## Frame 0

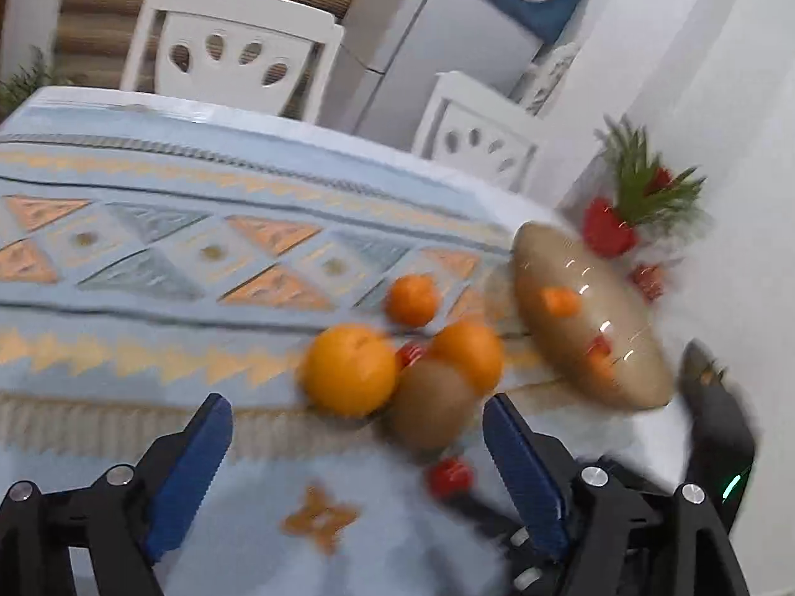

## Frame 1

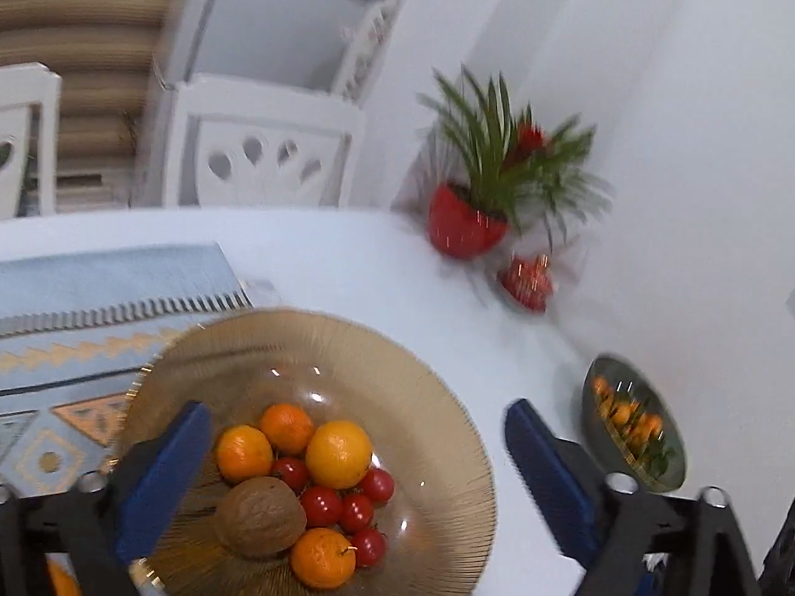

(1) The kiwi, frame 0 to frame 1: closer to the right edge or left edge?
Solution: Left edge
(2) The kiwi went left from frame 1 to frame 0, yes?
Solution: No
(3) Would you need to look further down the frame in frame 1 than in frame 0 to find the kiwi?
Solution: Yes
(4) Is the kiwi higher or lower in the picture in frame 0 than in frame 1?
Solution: Higher
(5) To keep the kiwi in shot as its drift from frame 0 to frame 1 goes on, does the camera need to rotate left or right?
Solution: Left
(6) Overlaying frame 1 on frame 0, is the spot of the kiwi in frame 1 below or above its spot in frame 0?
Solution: Below
